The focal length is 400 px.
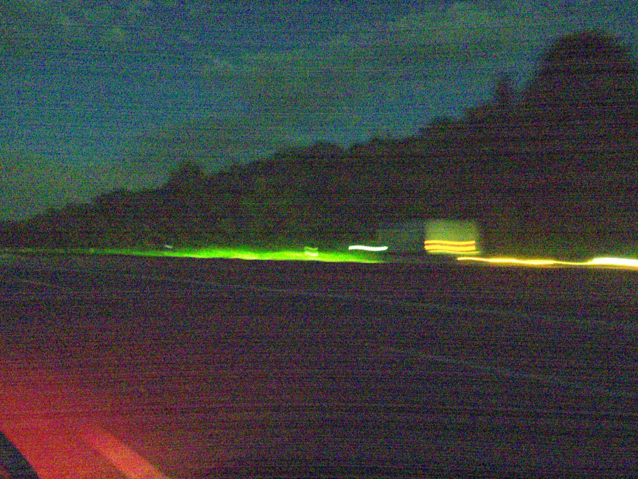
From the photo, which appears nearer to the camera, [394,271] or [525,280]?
[525,280]

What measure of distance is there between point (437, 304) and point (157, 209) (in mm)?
56572

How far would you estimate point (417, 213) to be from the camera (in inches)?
1404

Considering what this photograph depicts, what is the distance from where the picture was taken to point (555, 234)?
29.4 metres

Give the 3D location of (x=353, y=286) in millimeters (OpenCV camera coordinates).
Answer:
(986, 1337, 11586)

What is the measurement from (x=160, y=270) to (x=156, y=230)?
49243 millimetres

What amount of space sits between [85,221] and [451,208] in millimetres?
73390

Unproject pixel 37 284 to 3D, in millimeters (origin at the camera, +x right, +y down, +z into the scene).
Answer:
(-11409, 1751, 15835)

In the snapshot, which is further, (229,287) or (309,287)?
(229,287)

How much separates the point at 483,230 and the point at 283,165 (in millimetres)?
26776

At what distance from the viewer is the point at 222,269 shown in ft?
51.9

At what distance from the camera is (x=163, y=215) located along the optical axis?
5948 cm

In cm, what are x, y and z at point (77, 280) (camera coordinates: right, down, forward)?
(-1059, 176, 1717)

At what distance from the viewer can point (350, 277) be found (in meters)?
11.8

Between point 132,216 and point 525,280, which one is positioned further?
point 132,216

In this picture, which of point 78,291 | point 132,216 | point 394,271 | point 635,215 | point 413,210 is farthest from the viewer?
point 132,216

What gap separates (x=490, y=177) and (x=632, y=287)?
24406mm

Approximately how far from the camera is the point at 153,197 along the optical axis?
6211cm

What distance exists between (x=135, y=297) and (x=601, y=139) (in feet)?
89.6

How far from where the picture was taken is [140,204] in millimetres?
63143

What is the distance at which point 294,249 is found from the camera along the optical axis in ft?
141

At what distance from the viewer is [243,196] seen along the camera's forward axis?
48092 millimetres

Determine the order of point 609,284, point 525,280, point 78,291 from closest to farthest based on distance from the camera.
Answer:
1. point 609,284
2. point 525,280
3. point 78,291
